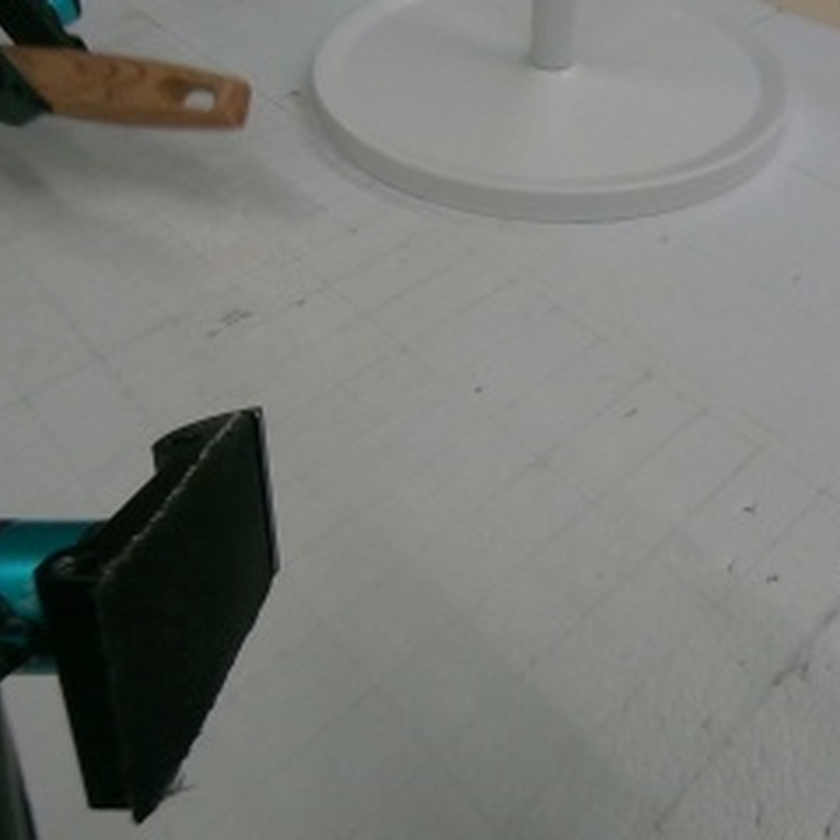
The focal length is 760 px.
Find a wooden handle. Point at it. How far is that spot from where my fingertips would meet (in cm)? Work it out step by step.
Where the fingertips would meet: pixel (542, 463), depth ≈ 11.2 cm
Wooden handle: pixel (110, 89), depth ≈ 25.5 cm
Forward = object depth - fingertip depth = 25.5 - 11.2 = 14.3 cm
Right of the fingertips ≈ -13.4 cm
Down from the fingertips ≈ -11.8 cm
Straight-line distance = √(forward² + right² + down²) = √(14.3² + (-13.4)² + (-11.8)²) = 22.9 cm
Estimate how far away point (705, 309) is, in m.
0.248
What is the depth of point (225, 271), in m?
0.258
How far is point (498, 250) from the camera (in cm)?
26.7
